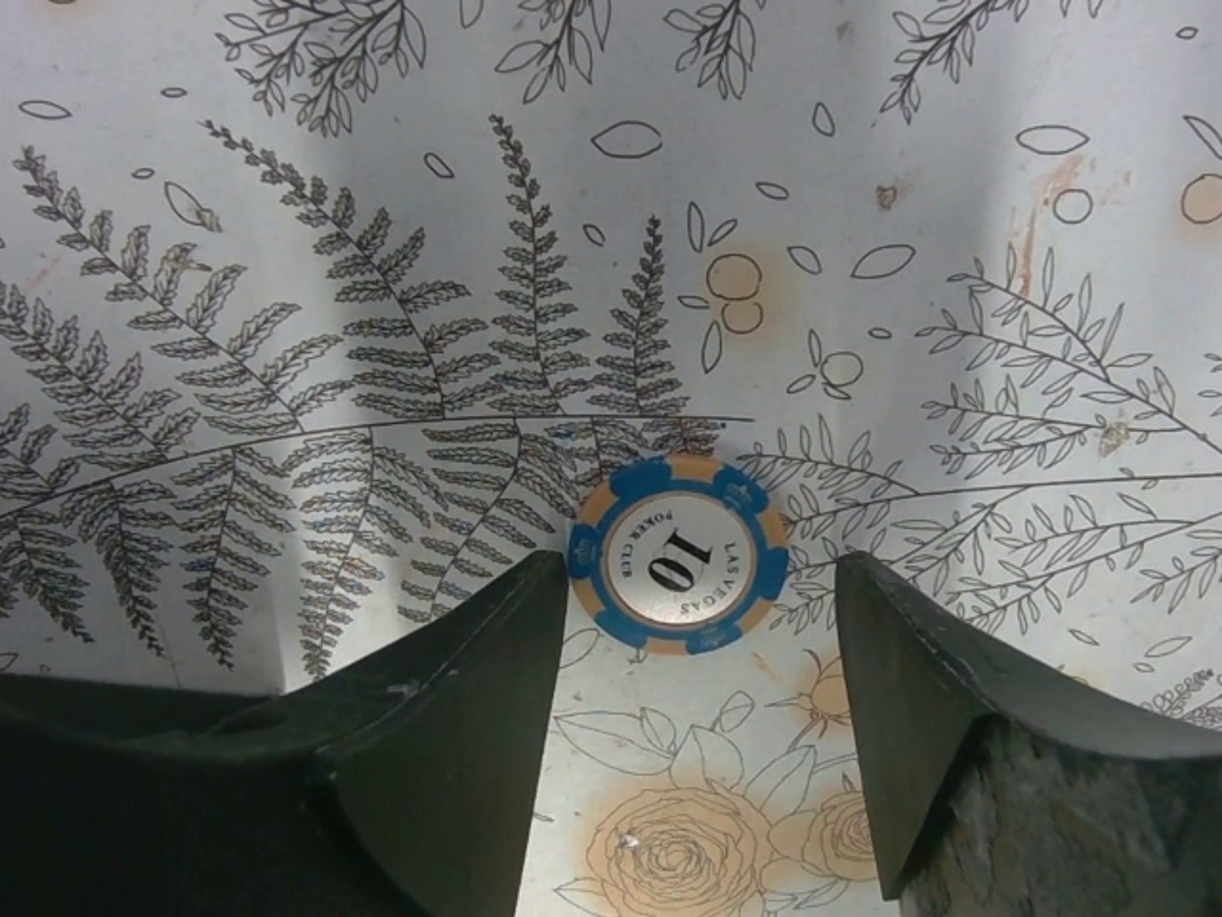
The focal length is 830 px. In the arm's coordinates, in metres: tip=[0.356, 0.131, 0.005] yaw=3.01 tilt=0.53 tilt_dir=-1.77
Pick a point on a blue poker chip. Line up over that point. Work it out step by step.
Blue poker chip: at (674, 554)
Where the gripper would land: (698, 563)
Error right in the image ≈ -0.004 m
Error up in the image ≈ 0.001 m
Image right, in the arm's axes = (cos(yaw), sin(yaw)) = (cos(3.01), sin(3.01)) = (-0.991, 0.131)
Image up, in the arm's axes = (-sin(yaw), cos(yaw)) = (-0.131, -0.991)
Move = error right × image right + error up × image up = -0.004 × (-0.991, 0.131) + 0.001 × (-0.131, -0.991) = (0.004, -0.002) m
Goal = tip + move = (0.356, 0.131) + (0.004, -0.002) = (0.360, 0.129) m
Length of the move = √(0.004² + (-0.002)²) = 0.004 m
Lined up already (within 0.02 m)? 0.004 < 0.02, so yes
